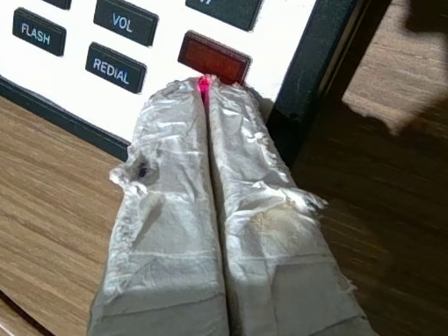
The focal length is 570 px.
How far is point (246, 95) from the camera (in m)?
0.118
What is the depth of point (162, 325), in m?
0.072
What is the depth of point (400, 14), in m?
0.128
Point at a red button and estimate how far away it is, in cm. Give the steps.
Pixel: (215, 60)
Edges: (182, 46), (245, 73)
Size in pixels = √((245 − 182)² + (73 − 46)²) = 69 px
Real size ≈ 1.5 cm
Distance = focal length × real size ÷ size in pixels = 570 × 1.5 ÷ 69 = 12.4 cm
